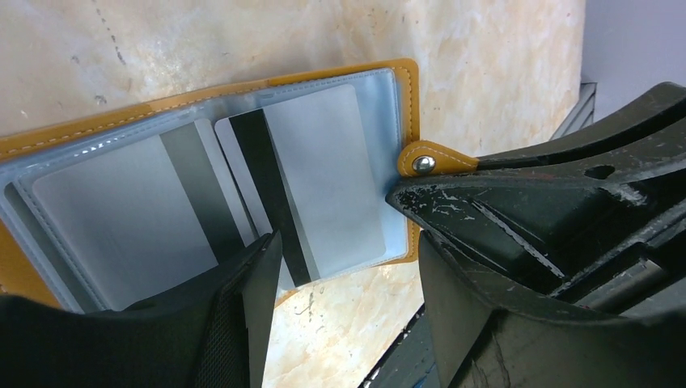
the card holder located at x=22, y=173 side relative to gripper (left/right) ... left
